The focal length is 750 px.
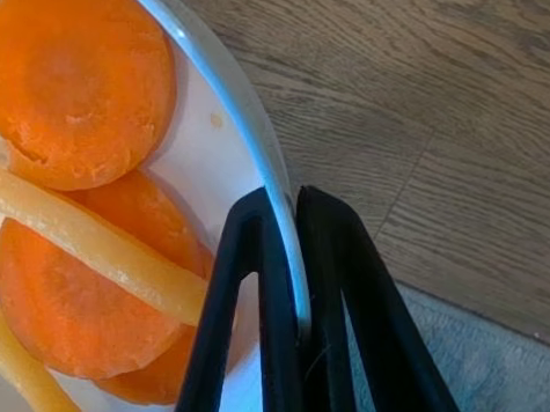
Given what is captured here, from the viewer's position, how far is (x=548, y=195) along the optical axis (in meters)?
0.64

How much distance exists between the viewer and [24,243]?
13.9cm

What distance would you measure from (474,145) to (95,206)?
1.732 ft

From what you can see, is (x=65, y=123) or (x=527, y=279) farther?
(x=527, y=279)

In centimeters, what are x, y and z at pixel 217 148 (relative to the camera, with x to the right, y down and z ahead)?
(-1.1, -1.0, 14.0)

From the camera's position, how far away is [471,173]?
635 mm

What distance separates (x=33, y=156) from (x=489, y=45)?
20.37 inches

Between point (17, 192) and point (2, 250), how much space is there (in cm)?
1.6

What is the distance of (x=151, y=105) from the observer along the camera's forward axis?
0.13m

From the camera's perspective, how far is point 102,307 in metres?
0.14

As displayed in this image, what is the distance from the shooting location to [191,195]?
143 millimetres

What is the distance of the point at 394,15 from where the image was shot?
588 millimetres

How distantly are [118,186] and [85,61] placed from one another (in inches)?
0.94

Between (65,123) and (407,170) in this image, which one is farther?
(407,170)

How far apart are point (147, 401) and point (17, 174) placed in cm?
5.1

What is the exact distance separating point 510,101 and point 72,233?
536mm

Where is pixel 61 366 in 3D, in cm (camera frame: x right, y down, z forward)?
(-4.1, 3.1, 14.1)

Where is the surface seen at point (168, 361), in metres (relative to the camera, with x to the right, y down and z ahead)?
(-0.021, 0.030, 0.142)

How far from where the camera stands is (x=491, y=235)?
2.159 ft

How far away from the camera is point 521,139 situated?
2.037ft

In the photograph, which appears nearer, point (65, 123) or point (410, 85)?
point (65, 123)
